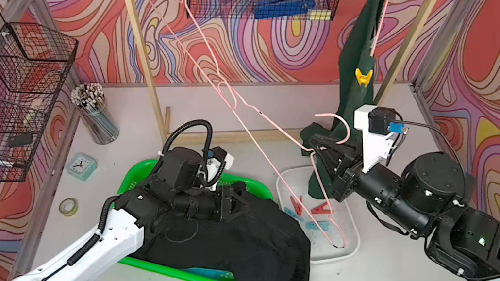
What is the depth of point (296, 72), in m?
1.22
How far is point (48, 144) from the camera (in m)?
1.08
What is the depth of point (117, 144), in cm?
108.1
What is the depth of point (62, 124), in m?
1.17
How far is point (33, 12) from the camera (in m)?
1.00
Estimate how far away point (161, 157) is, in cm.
61.8
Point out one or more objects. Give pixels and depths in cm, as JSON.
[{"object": "blue item in basket", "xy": [275, 7], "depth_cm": 83.6}, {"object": "clear pencil cup", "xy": [91, 101], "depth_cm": 94.2}]
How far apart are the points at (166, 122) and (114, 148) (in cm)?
17.5
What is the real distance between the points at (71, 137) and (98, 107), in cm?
21.9
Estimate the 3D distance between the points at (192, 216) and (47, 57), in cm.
68.5
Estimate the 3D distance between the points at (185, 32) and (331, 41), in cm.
46.7
